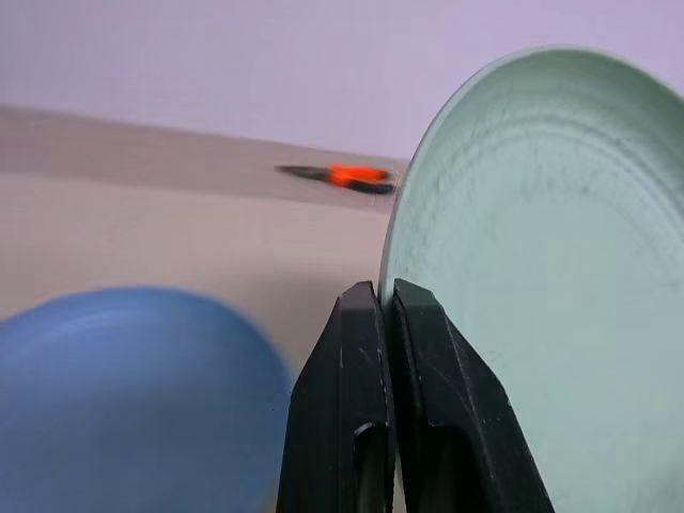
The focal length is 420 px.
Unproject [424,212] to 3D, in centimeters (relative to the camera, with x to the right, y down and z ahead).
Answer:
(2.4, -1.3, 12.2)

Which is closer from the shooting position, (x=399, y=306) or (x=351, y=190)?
(x=399, y=306)

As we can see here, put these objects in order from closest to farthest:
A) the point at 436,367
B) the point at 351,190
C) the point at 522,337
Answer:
the point at 436,367 → the point at 522,337 → the point at 351,190

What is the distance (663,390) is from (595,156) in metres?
0.09

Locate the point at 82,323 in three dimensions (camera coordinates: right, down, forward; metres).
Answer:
(-0.165, 0.042, 0.267)

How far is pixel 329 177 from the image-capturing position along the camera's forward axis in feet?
1.88

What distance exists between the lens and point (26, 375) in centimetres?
23.4

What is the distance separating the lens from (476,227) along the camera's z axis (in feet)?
0.44

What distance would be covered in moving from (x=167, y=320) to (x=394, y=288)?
0.24 metres

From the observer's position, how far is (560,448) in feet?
0.42

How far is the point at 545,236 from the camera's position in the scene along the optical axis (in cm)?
14.6

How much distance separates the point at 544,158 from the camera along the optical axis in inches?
5.94

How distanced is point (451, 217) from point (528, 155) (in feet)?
0.14

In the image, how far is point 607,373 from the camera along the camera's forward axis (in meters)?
0.14

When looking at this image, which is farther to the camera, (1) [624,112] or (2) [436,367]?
(1) [624,112]

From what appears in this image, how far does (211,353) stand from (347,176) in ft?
1.15

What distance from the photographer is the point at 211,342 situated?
0.28 meters

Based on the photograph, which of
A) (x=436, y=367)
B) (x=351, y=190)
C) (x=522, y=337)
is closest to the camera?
(x=436, y=367)

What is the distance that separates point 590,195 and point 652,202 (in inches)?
1.51

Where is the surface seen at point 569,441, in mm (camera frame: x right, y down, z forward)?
(71, 57, 129)

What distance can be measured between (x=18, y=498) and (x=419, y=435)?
21.5cm

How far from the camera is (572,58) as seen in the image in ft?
0.47

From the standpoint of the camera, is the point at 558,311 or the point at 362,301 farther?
the point at 558,311
